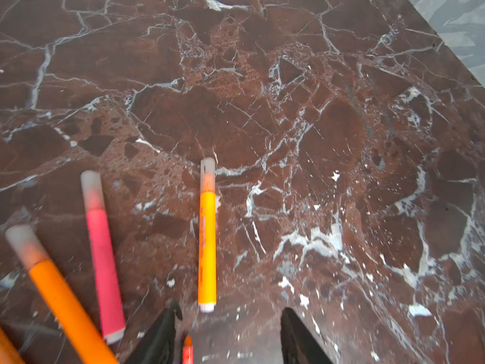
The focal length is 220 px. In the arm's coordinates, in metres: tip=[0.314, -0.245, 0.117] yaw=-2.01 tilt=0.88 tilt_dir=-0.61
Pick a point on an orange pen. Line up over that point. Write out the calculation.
Orange pen: pixel (99, 360)
Going straight down, the gripper lands at: (203, 309)
Error right in the picture ~ -0.074 m
Error up in the picture ~ -0.029 m
Picture right, in the arm's axes = (cos(yaw), sin(yaw)) = (cos(-2.01), sin(-2.01)) = (-0.425, -0.905)
Picture up, in the arm's axes = (-sin(yaw), cos(yaw)) = (0.905, -0.425)
Move = error right * picture right + error up * picture up = -0.074 * (-0.425, -0.905) + (-0.029) * (0.905, -0.425) = (0.005, 0.079) m
Goal = tip + move = (0.314, -0.245) + (0.005, 0.079) = (0.319, -0.166) m
Length of the move = sqrt(0.005**2 + 0.079**2) = 0.079 m
Lined up already (within 0.02 m)? 0.079 >= 0.02, so no
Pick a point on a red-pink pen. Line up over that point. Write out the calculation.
Red-pink pen: pixel (106, 281)
Going straight down, the gripper lands at: (203, 309)
Error right in the picture ~ -0.077 m
Error up in the picture ~ 0.021 m
Picture right, in the arm's axes = (cos(yaw), sin(yaw)) = (cos(-2.01), sin(-2.01)) = (-0.425, -0.905)
Picture up, in the arm's axes = (-sin(yaw), cos(yaw)) = (0.905, -0.425)
Move = error right * picture right + error up * picture up = -0.077 * (-0.425, -0.905) + 0.021 * (0.905, -0.425) = (0.052, 0.061) m
Goal = tip + move = (0.314, -0.245) + (0.052, 0.061) = (0.366, -0.184) m
Length of the move = sqrt(0.052**2 + 0.061**2) = 0.080 m
Lined up already (within 0.02 m)? 0.080 >= 0.02, so no
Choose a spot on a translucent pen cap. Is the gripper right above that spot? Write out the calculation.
Translucent pen cap: pixel (23, 240)
Going straight down, the gripper lands at: (203, 309)
Error right in the picture ~ -0.142 m
Error up in the picture ~ 0.049 m
Picture right, in the arm's axes = (cos(yaw), sin(yaw)) = (cos(-2.01), sin(-2.01)) = (-0.425, -0.905)
Picture up, in the arm's axes = (-sin(yaw), cos(yaw)) = (0.905, -0.425)
Move = error right * picture right + error up * picture up = -0.142 * (-0.425, -0.905) + 0.049 * (0.905, -0.425) = (0.105, 0.108) m
Goal = tip + move = (0.314, -0.245) + (0.105, 0.108) = (0.419, -0.137) m
Length of the move = sqrt(0.105**2 + 0.108**2) = 0.151 m
Lined up (within 0.02 m)? 0.151 >= 0.02, so no
